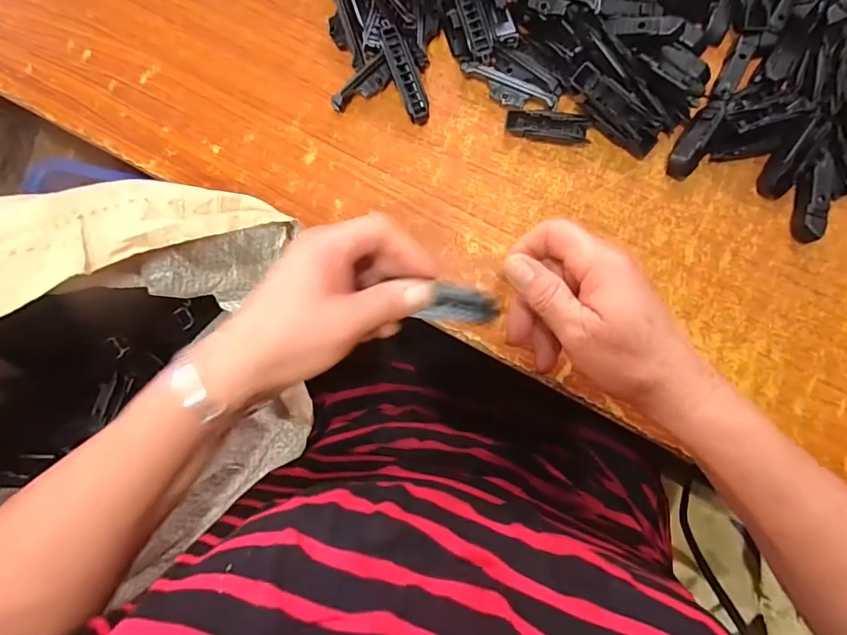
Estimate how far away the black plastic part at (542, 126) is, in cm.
39.2
